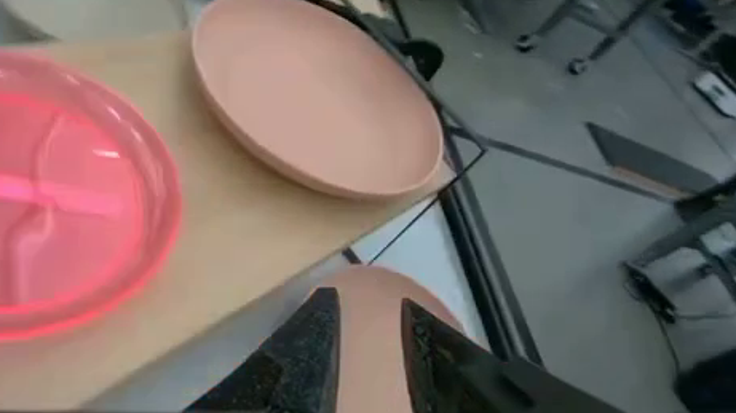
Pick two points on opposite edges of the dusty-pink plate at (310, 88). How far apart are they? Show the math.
True span ≈ 18.2 cm
Edges: (197, 22), (435, 174)
Apparent span = sqrt((435 - 197)^2 + (174 - 22)^2) = 282 px
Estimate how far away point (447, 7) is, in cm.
328.6
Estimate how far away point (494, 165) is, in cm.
236.1
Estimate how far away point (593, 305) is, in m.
2.059
